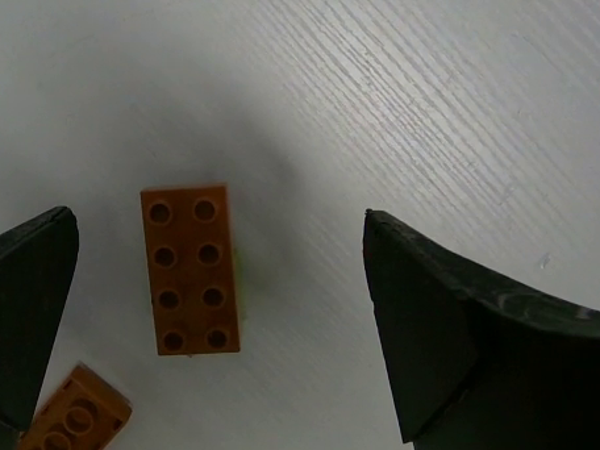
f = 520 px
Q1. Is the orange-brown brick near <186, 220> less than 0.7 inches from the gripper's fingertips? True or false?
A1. false

